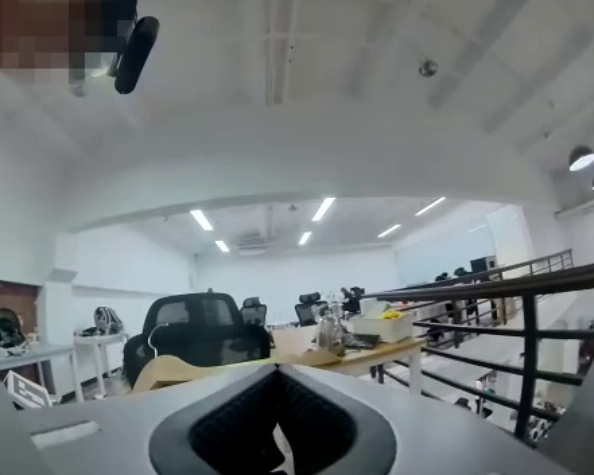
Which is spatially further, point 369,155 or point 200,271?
point 200,271

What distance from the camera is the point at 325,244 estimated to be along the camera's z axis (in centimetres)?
560.7

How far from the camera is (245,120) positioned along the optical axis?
232.1 centimetres

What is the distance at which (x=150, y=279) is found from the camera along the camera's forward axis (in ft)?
12.897

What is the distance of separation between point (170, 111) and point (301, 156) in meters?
1.797

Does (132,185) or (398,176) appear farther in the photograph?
(398,176)

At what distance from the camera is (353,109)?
8.597 ft

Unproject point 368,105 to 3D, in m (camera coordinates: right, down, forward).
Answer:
(1.041, -1.917, 2.688)

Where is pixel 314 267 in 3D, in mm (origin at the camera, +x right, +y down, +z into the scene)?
(496, 824, 5647)

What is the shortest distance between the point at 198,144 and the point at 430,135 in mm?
3300

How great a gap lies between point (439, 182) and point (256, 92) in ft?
8.981

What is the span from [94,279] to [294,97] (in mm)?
4019

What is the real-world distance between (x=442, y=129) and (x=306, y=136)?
2412 millimetres

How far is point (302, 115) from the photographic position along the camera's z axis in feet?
8.070

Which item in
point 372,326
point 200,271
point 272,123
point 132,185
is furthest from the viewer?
point 200,271

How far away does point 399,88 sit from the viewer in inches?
102.41

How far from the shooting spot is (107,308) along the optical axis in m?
2.148

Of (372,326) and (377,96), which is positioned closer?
(372,326)

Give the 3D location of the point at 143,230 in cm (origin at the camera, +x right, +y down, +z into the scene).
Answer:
(-343.2, -23.7, 388.7)

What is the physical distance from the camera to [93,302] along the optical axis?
221.7 centimetres

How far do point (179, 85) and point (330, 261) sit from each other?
5082mm

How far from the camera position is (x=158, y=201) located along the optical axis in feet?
6.300

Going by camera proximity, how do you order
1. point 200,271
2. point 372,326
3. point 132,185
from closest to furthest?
point 372,326 < point 132,185 < point 200,271
